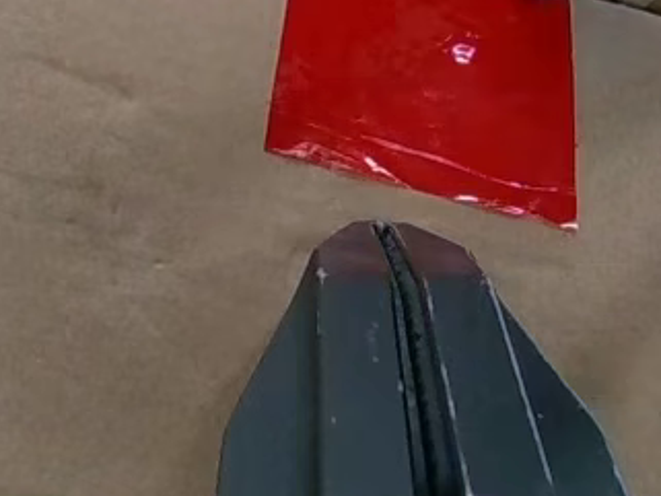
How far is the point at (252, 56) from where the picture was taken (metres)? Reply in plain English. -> The point at (252, 56) lies at roughly 0.110 metres from the camera.
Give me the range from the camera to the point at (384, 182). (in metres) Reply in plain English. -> The point at (384, 182) is at a depth of 0.107 metres.
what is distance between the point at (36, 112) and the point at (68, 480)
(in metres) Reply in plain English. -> Measured in 3D, the distance from the point at (36, 112) to the point at (68, 480) is 0.045 metres.
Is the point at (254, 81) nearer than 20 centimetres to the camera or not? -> Yes.
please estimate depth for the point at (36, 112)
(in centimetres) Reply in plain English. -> In this image, the depth of the point at (36, 112) is roughly 10.1 centimetres.
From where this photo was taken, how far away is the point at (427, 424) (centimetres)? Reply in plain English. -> From where the picture was taken, the point at (427, 424) is about 6.2 centimetres away.
